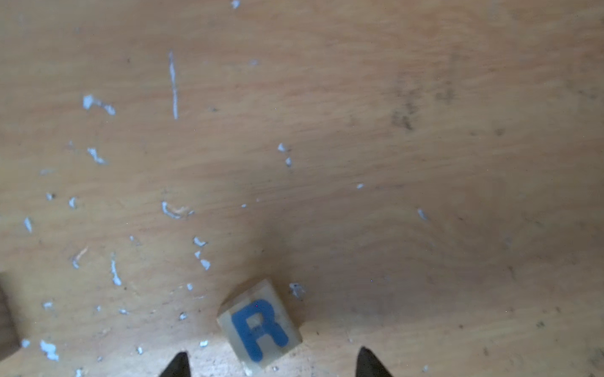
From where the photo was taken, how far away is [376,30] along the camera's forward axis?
0.526ft

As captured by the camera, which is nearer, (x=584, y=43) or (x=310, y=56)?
(x=310, y=56)

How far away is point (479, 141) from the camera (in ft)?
0.547

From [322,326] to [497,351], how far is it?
9.4 cm

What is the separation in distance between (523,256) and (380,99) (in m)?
0.108

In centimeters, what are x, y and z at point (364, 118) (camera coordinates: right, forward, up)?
(3.1, 15.5, 3.3)

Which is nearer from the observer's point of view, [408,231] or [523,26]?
[408,231]

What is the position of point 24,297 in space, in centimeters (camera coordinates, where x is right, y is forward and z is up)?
(-13.1, 11.5, -4.8)

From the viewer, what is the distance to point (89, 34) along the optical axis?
0.427 feet

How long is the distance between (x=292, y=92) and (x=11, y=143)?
13.9 centimetres

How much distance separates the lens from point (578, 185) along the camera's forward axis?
17.6 cm

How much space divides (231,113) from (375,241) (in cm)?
9.5

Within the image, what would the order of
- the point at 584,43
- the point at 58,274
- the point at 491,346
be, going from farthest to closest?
the point at 584,43
the point at 491,346
the point at 58,274

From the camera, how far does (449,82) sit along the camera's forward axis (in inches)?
6.54

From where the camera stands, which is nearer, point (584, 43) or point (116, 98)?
point (116, 98)

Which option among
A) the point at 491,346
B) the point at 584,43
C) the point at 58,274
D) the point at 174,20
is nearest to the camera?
the point at 58,274

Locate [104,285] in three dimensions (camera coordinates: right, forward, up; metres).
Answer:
(-0.095, 0.123, -0.043)

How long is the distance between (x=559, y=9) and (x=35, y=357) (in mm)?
318

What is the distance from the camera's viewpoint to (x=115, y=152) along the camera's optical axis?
128mm

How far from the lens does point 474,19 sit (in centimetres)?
17.2

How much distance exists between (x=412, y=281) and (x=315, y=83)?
0.107 metres

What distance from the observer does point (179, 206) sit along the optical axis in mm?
133

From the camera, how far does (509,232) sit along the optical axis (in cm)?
16.6
